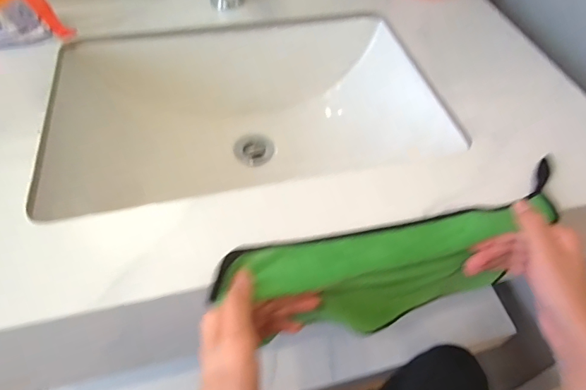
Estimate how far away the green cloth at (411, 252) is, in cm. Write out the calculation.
Edges: (207, 302), (551, 199)
Real span ≈ 34.3 cm
Span in the image = √((551 - 207)² + (302 - 199)²) = 359 px
Focal length ≈ 410 px
Distance = focal length · real span / span in the image = 410 · 34.3 / 359 = 39.2 cm
